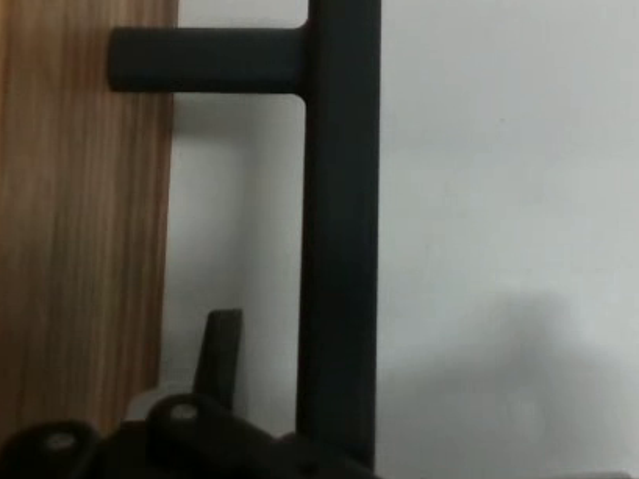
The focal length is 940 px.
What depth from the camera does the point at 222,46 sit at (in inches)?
7.50

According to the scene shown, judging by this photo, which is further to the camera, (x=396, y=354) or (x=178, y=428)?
(x=396, y=354)

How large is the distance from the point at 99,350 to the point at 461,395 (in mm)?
96

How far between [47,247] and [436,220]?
11.8 cm

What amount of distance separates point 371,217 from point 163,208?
0.083 metres

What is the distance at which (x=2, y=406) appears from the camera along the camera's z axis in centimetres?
14.0

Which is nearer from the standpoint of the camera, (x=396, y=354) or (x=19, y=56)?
(x=19, y=56)

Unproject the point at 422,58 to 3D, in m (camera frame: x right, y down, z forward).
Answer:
(0.028, -0.049, 0.254)

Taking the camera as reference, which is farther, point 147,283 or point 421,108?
point 421,108

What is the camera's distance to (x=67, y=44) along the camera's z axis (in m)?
0.166

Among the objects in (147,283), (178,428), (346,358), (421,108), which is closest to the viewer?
(178,428)

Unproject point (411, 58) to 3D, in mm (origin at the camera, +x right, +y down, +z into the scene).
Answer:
(25, -49, 254)

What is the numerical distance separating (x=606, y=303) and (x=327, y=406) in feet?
0.324

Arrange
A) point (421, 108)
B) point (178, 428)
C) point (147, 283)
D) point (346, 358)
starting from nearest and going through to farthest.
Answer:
1. point (178, 428)
2. point (346, 358)
3. point (147, 283)
4. point (421, 108)

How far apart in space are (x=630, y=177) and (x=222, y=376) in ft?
0.448

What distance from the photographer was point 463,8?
25.5 cm

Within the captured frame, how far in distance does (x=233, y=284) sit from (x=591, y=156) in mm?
99

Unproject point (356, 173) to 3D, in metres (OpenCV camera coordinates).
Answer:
(0.007, -0.013, 0.179)

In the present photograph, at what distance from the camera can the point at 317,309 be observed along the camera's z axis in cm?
17.6

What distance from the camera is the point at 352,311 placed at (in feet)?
0.576

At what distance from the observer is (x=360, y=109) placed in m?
0.182

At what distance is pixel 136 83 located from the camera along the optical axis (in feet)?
0.628

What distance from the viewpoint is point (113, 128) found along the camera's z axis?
196 mm
